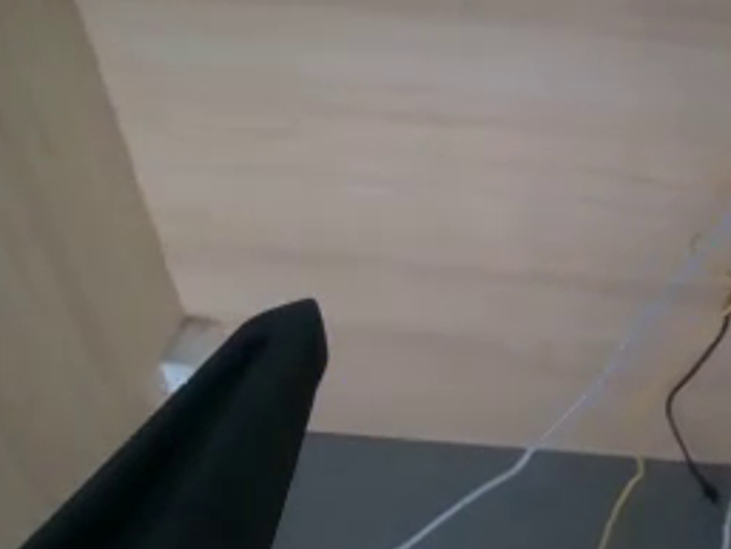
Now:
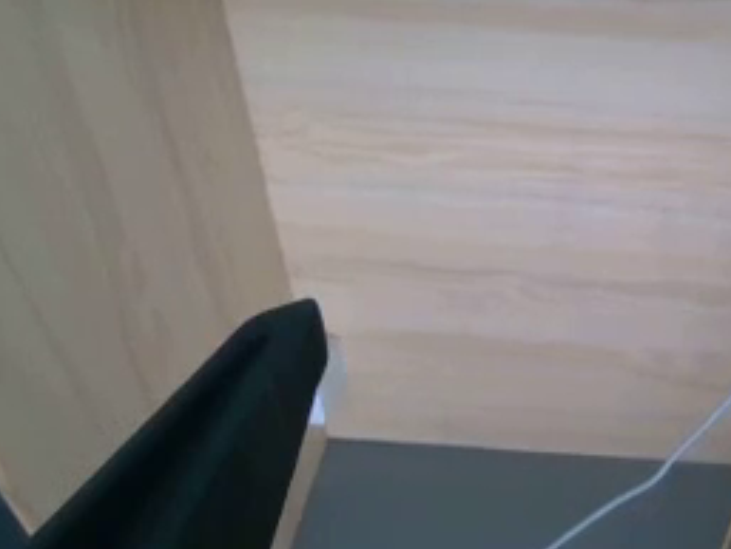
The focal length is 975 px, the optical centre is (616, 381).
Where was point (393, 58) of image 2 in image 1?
[244, 40]
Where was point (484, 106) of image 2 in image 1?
[339, 90]
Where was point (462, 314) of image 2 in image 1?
[342, 300]
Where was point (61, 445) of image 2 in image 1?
out of view
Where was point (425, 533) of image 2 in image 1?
[311, 519]
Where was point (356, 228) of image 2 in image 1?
[228, 212]
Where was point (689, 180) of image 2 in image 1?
[551, 168]
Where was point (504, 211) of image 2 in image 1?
[372, 197]
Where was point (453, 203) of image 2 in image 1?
[320, 188]
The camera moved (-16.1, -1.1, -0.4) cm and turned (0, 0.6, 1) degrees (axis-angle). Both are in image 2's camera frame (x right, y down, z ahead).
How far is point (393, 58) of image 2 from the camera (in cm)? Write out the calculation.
In image 1: (244, 40)
Lens distortion: small
Corrected for the turn = (244, 40) rotated by (0, -0.6, -1) degrees = (226, 45)
Parallax in x = 226 − 393 = -167 px
Pixels from centre = 226 − 616 = -390 px
Depth = (focal length × move right − pixels from centre × move ahead) / parallax = (975 × (-16.1) − (-390) × (-0.4)) / (-167) = (-15697.5 − 156) / (-167) = -15853.5 / (-167) = 94.9 cm
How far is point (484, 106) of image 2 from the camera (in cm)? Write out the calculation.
In image 1: (339, 90)
Lens distortion: small
Corrected for the turn = (339, 90) rotated by (0, -0.6, -1) degrees = (323, 94)
Parallax in x = 323 − 484 = -161 px
Pixels from centre = 323 − 616 = -293 px
Depth = (focal length × move right − pixels from centre × move ahead) / parallax = (975 × (-16.1) − (-293) × (-0.4)) / (-161) = (-15697.5 − 117.2) / (-161) = -15814.7 / (-161) = 98.2 cm
